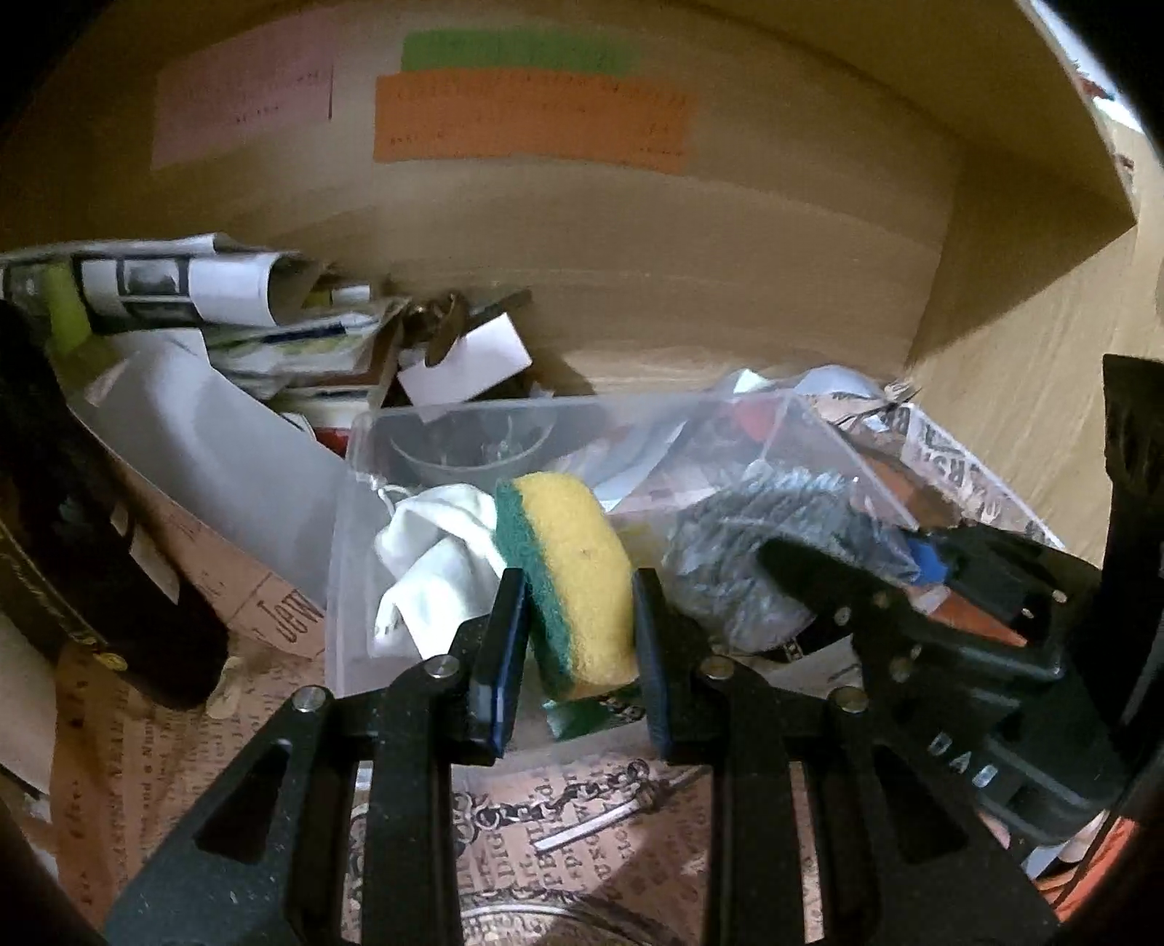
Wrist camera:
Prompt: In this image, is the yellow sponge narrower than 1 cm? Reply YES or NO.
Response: NO

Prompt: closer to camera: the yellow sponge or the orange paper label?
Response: the yellow sponge

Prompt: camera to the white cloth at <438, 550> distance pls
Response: approximately 13.5 cm

